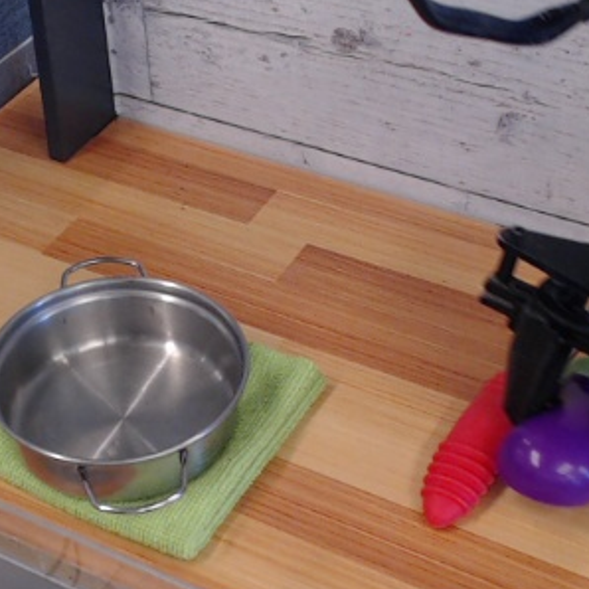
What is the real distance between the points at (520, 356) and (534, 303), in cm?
2.1
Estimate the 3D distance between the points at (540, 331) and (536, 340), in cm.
0.4
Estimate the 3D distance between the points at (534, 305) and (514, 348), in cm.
1.9
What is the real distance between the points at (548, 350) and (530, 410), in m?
0.031
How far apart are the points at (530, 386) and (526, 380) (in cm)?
0.3
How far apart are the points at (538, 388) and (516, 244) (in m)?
0.054
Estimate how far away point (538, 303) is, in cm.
41.1
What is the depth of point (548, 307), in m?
0.410
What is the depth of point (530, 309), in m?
0.411
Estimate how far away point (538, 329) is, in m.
0.412
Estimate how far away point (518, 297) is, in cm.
42.2
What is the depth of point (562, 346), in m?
0.433
